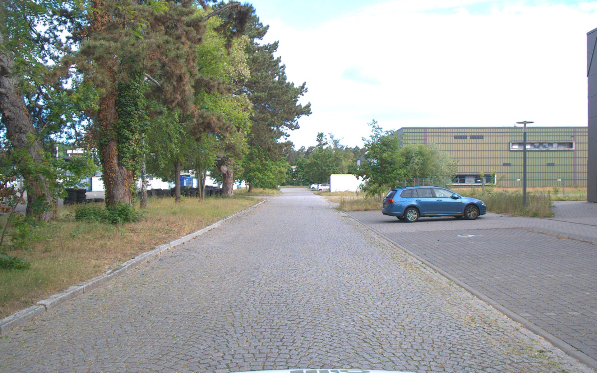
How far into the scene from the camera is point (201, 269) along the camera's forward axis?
9318mm

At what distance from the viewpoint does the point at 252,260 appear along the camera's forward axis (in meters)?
10.5

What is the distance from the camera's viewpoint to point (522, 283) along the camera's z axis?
842 centimetres

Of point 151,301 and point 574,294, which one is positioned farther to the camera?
point 574,294

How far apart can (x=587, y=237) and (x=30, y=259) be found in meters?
13.7

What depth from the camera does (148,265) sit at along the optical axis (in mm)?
10391

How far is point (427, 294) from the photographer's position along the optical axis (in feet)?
24.3

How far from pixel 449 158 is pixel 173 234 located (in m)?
61.4

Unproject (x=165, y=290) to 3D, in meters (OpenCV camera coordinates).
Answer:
(-2.08, 1.54, 7.58)

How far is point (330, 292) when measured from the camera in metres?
7.24

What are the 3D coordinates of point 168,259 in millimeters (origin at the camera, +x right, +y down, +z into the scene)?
(-2896, 1556, 10788)

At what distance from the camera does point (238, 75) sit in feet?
104

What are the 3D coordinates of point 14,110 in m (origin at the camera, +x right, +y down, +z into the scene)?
(-8.42, -2.04, 14.63)

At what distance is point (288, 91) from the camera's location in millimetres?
36580

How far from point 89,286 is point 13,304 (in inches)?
66.7

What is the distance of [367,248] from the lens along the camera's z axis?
41.9 feet

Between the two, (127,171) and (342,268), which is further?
(127,171)

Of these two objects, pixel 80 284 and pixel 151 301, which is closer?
pixel 151 301

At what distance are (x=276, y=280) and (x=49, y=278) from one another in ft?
11.2

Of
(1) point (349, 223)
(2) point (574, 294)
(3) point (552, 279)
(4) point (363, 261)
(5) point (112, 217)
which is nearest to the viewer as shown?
(2) point (574, 294)

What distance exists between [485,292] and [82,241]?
8.52 m

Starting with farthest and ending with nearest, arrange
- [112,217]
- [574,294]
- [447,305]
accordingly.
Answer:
[112,217], [574,294], [447,305]

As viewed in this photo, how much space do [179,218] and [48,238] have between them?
6.34 m
